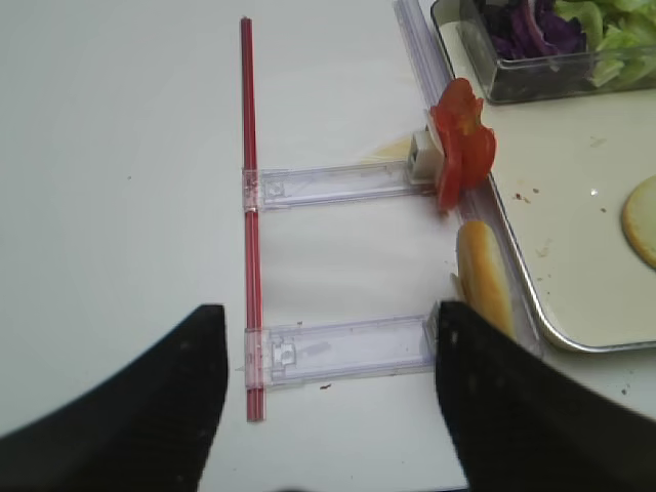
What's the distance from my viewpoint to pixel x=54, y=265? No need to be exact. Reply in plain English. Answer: Looks like 371 mm.
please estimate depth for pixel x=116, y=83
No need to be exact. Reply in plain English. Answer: I'd estimate 475 mm.
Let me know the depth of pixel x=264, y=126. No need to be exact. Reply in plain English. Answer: Roughly 441 mm.
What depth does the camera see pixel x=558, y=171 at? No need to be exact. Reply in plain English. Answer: Roughly 405 mm.
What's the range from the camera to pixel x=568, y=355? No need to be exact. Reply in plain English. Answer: It's about 327 mm away.
